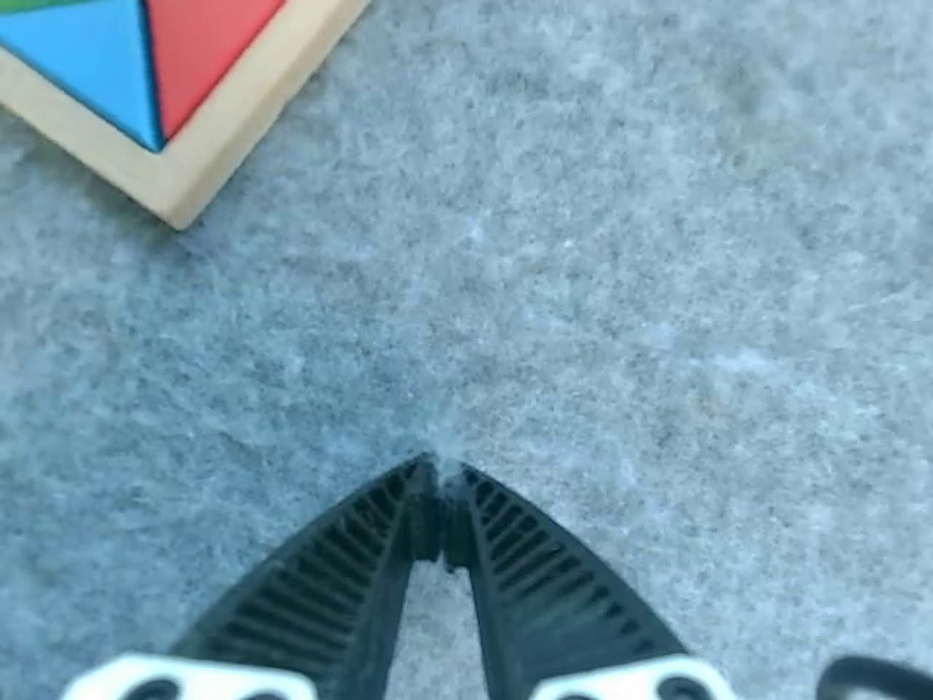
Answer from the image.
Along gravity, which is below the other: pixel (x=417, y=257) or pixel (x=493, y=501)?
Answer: pixel (x=417, y=257)
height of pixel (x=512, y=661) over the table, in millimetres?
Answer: 54
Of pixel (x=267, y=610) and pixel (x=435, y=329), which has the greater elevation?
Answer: pixel (x=267, y=610)
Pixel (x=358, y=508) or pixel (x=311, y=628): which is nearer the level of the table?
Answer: pixel (x=358, y=508)
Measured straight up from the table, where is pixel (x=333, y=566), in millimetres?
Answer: 37
